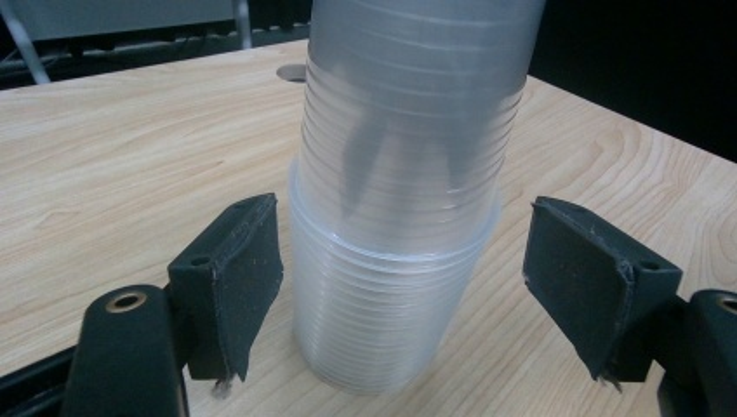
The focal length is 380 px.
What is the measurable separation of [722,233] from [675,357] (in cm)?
29.5

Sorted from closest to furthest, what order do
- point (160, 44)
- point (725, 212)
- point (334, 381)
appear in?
point (334, 381), point (725, 212), point (160, 44)

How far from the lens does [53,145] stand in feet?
0.884

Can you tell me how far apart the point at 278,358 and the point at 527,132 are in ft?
0.994

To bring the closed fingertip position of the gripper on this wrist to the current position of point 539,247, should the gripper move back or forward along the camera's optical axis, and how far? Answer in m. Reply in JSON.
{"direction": "back", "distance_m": 0.020}

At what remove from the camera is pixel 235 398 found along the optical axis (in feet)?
0.513

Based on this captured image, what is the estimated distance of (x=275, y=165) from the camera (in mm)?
279

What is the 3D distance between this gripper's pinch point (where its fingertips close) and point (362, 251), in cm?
1.3

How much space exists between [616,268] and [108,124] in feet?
1.141

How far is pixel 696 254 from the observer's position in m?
0.255

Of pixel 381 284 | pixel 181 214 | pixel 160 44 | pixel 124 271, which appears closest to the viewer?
pixel 381 284

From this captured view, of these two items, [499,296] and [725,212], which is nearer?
[499,296]

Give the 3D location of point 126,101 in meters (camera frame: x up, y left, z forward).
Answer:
(0.093, 0.210, 0.324)

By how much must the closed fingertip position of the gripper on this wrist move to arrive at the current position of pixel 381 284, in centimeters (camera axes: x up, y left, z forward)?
(-1.6, 0.6, 0.5)

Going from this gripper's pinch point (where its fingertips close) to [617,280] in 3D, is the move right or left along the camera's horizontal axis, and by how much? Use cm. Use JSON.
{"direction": "right", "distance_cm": 3.7}

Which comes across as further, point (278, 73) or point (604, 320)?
point (278, 73)

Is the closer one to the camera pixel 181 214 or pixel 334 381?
pixel 334 381

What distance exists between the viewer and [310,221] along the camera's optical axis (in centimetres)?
11.9

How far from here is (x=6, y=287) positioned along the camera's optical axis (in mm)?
183

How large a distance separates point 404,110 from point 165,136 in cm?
26.4

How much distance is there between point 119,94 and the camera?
1.091 ft

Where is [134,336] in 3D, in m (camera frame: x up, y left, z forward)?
(-0.019, 0.035, 0.056)

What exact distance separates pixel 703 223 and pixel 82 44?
7.249 ft

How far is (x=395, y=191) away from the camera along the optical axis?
0.102m

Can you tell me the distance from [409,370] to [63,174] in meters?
0.254

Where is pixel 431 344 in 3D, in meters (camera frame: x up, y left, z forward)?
(-0.058, -0.027, 0.161)

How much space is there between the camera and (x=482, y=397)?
6.59 inches
